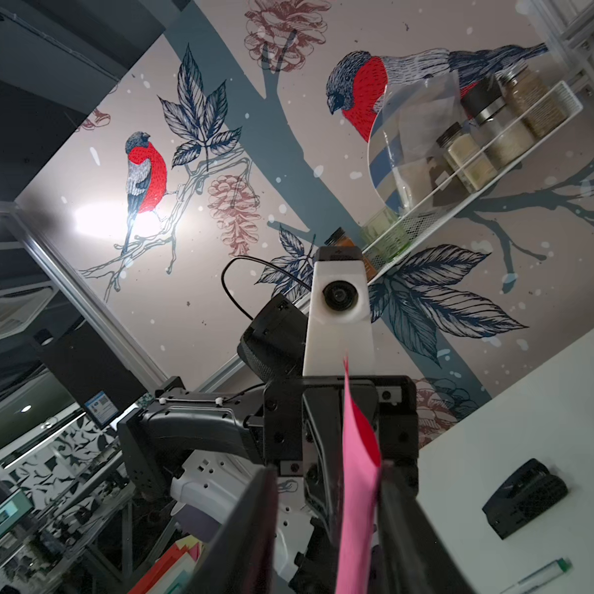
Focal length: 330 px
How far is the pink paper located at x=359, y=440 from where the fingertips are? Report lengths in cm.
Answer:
1.5 centimetres
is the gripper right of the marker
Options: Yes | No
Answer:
No
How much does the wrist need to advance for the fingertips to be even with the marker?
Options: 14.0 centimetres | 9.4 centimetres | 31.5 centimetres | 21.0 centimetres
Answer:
14.0 centimetres
